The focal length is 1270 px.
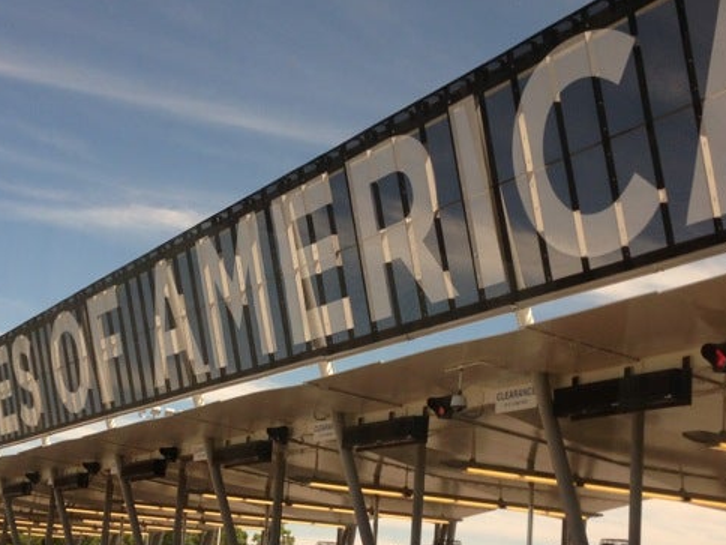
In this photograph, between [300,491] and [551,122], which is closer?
[551,122]

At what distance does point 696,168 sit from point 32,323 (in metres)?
25.0

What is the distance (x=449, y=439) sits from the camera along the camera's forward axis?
24.6 meters

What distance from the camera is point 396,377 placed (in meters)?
17.7

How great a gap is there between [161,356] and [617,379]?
543 inches

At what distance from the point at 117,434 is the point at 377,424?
878cm

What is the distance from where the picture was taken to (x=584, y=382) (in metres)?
16.5

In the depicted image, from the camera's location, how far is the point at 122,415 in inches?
1182

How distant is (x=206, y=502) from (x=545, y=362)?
31396 millimetres

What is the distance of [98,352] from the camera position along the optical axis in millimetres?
30924

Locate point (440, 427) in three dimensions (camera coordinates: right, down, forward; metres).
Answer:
(1.38, 2.76, 22.60)

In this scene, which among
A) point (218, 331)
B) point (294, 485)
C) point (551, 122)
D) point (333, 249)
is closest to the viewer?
point (551, 122)

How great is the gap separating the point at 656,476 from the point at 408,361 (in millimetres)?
12885

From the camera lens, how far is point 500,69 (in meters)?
16.7

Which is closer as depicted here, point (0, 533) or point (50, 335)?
point (50, 335)

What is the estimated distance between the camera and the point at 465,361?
16.2 metres

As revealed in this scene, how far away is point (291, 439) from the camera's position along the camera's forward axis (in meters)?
23.4

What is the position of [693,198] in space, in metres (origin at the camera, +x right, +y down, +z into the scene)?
(3.60, -0.79, 14.16)

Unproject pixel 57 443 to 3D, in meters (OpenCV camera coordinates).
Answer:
(-7.53, 4.21, 30.85)

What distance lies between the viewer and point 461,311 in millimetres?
17841

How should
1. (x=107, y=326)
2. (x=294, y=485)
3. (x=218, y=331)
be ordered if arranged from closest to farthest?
(x=218, y=331) < (x=107, y=326) < (x=294, y=485)

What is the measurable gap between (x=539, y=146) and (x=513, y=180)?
2.18 feet

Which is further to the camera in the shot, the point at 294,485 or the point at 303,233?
the point at 294,485
